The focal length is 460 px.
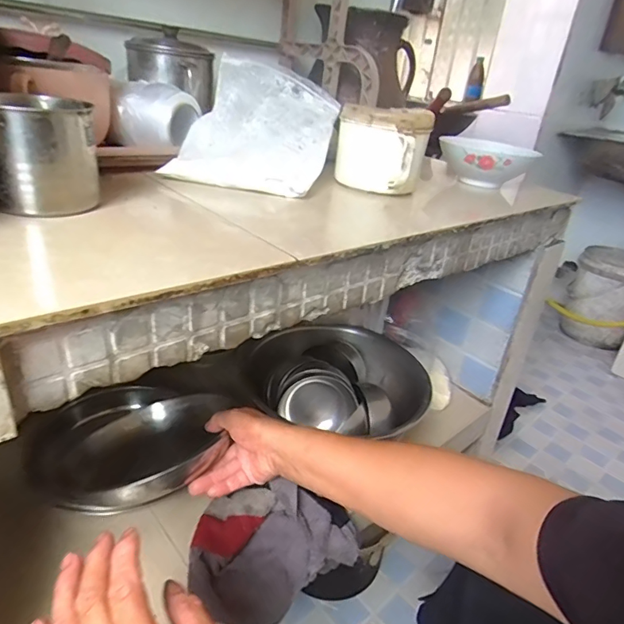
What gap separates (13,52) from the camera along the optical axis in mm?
442

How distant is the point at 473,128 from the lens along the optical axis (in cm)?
178.3

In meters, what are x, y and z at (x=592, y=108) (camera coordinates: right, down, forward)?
(1.112, -0.806, 1.816)

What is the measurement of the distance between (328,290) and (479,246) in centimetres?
26.7

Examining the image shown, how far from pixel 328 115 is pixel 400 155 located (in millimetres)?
160

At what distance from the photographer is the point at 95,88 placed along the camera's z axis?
0.518m

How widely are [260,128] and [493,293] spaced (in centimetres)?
47.7

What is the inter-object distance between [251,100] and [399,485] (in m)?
0.496

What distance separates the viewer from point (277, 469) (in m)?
0.485

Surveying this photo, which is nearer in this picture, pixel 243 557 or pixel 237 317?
pixel 237 317

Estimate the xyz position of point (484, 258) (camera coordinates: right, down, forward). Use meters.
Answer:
(0.229, -0.070, 0.607)

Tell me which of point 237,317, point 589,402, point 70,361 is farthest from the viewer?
point 589,402

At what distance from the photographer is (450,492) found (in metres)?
0.388

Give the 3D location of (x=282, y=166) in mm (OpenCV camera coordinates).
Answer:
(-33, -167, 528)

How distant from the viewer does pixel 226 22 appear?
0.766 m

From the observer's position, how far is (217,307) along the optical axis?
0.338 meters

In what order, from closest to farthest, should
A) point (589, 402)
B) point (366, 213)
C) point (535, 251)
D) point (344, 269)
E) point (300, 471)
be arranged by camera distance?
1. point (344, 269)
2. point (300, 471)
3. point (366, 213)
4. point (535, 251)
5. point (589, 402)

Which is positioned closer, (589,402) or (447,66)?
(589,402)

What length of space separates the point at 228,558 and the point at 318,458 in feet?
0.567

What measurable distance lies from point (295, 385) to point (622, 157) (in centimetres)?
165.6

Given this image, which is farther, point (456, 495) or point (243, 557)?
point (243, 557)

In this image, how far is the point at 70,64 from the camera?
0.472 metres

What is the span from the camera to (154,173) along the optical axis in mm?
513
